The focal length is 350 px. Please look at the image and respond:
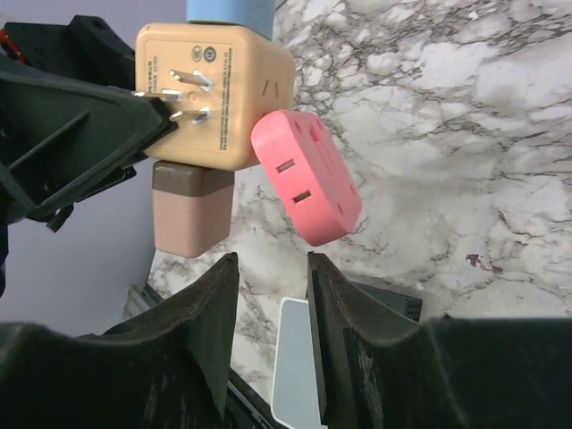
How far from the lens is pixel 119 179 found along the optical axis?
21.0 cm

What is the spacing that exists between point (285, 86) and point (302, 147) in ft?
0.161

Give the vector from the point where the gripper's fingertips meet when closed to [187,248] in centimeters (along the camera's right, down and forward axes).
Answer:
(-4.2, -0.5, 1.6)

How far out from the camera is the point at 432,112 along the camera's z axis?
0.291m

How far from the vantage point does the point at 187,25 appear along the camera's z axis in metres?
0.137

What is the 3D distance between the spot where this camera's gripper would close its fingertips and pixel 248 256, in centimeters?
29.1

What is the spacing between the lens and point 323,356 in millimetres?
101

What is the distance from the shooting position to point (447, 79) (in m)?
0.287

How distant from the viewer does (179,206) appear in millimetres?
160

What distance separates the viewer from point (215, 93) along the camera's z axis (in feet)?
0.454

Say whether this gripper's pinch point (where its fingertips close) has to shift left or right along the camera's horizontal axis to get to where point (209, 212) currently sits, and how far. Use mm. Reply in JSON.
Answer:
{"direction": "left", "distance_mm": 32}

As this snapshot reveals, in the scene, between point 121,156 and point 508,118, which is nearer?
point 121,156

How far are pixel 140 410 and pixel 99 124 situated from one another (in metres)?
0.129

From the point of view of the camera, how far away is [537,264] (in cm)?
22.1

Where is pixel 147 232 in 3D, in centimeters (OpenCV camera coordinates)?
(-27.2, 3.0, 67.5)

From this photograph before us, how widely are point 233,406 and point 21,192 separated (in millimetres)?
343

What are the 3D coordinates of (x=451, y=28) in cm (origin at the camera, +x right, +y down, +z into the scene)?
(13.8, -15.9, 29.2)

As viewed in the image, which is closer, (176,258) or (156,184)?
(156,184)

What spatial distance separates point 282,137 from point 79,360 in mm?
95

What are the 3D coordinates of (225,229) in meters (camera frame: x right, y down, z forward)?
(-0.033, 0.006, 0.186)

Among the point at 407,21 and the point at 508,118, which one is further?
the point at 407,21

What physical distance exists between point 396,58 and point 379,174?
0.112 m

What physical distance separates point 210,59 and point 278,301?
0.959 ft

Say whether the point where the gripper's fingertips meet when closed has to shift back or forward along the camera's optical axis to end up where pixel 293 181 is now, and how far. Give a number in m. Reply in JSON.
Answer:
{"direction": "back", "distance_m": 0.024}

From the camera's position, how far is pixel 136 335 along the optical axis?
68 mm

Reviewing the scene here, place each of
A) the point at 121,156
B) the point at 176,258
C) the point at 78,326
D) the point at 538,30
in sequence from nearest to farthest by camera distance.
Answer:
the point at 121,156
the point at 538,30
the point at 176,258
the point at 78,326

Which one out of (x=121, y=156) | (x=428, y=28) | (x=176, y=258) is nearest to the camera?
(x=121, y=156)
